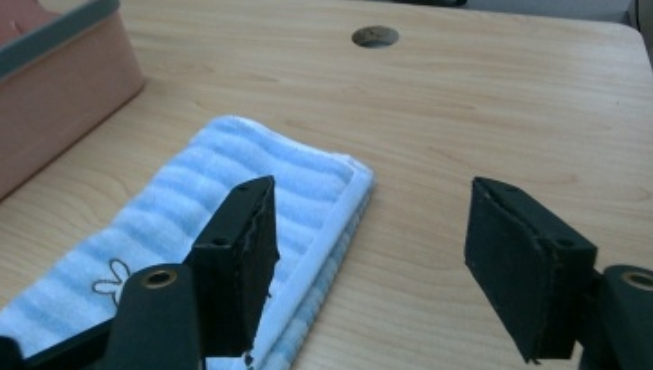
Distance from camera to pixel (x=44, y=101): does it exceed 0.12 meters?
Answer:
Yep
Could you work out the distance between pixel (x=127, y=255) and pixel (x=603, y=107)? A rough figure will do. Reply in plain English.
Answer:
They're about 0.35 meters apart.
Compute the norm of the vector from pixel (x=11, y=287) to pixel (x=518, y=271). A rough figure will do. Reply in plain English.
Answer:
Somewhere around 0.28 meters.
